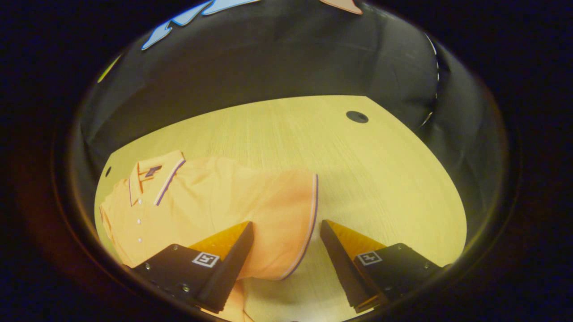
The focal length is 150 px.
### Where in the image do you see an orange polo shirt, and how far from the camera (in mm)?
(210, 197), 171 mm

